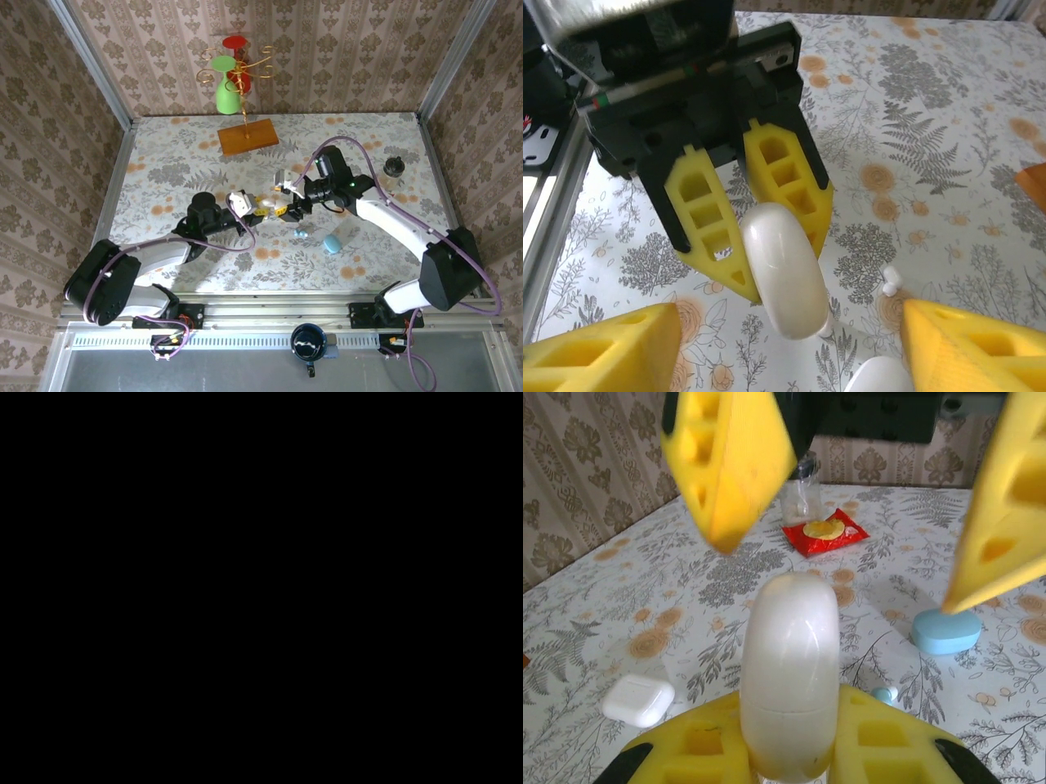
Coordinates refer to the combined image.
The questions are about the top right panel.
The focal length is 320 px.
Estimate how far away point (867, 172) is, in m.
0.37
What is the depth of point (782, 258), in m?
0.10
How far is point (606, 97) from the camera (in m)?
0.12
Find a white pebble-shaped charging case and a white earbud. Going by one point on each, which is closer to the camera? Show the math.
White pebble-shaped charging case: pixel (780, 270), depth: about 9.6 cm
White earbud: pixel (890, 280), depth: about 28.9 cm
Depths: 9.6 < 28.9
Answer: white pebble-shaped charging case
